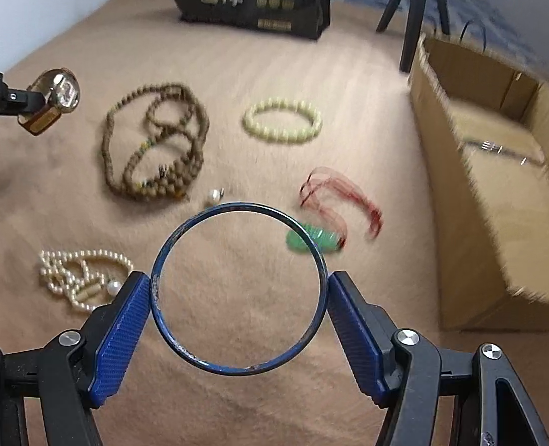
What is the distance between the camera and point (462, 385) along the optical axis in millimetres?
65

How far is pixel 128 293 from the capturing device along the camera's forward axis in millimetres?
93

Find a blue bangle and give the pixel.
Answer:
(165, 263)

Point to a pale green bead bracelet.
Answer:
(282,121)

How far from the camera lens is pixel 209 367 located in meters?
0.10

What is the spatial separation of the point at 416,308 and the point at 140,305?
14.4cm

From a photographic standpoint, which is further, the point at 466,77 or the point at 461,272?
the point at 466,77

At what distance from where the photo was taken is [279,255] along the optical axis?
17.9 cm

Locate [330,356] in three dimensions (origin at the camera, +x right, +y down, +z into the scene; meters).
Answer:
(0.030, 0.068, 0.148)

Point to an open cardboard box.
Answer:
[512, 183]

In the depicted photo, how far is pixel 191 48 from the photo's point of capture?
330 mm

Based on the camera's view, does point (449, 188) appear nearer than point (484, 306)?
No

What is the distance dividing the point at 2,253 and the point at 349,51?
0.42 metres

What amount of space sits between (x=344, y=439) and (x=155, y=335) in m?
0.11

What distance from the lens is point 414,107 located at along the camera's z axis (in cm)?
25.5

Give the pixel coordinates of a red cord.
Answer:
(364,202)

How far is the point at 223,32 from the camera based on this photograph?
360mm

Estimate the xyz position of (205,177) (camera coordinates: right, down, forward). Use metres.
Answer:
(-0.048, -0.031, 0.210)

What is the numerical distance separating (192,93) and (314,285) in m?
0.20

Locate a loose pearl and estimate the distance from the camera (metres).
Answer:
(214,194), 0.196 metres

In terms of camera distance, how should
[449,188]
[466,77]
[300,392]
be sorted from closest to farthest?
[300,392] < [449,188] < [466,77]

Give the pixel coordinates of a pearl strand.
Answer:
(79, 278)

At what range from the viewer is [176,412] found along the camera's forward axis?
128 mm
